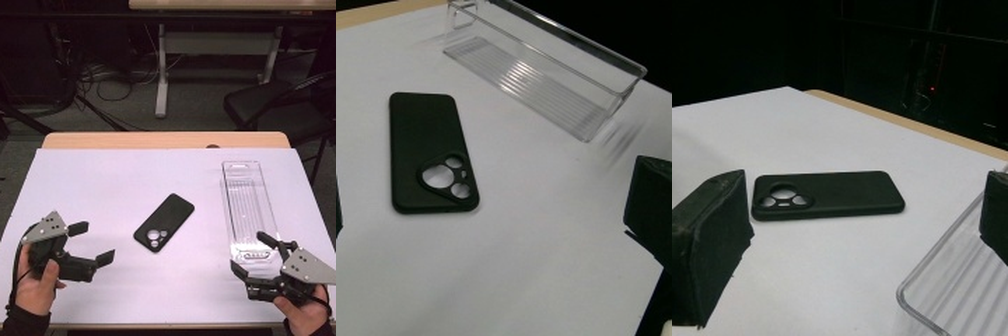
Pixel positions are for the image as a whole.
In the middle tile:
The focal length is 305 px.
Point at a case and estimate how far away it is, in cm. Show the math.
Position in the image: (429, 150)
Opposite edges: (390, 153), (467, 151)
Span in the image = √((467 - 390)² + (153 - 151)²) = 77 px
Physical span ≈ 7.6 cm
Depth = focal length × physical span / span in the image = 305 × 7.6 / 77 = 30.1 cm
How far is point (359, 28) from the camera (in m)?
0.461
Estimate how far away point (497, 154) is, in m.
0.331
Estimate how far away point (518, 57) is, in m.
0.483
